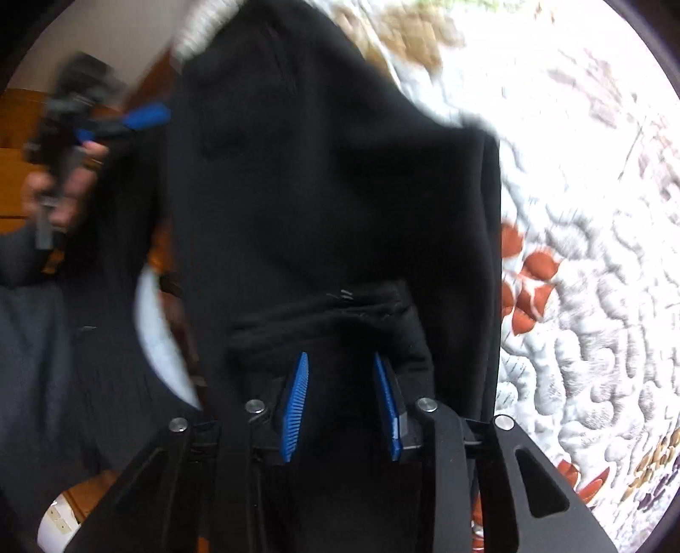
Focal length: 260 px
Is the pants @ <332, 191> at less than 20 centimetres from the camera? Return a boolean.
Answer:
True
What distance is there between the pants @ <332, 191> and the spot at pixel <399, 405>?
Answer:
Around 10.3 centimetres.
Does the camera see the spot at pixel <542, 222> at a greater distance than the spot at pixel <282, 437>? Return a boolean.
Answer:
True
how far away is the spot at pixel <542, 222> from the spot at pixel <522, 193>
Answer:
Around 2.1 centimetres.
If I'm looking through this camera, how far away is the spot at pixel <416, 96>?
Answer:
Around 13.6 centimetres.
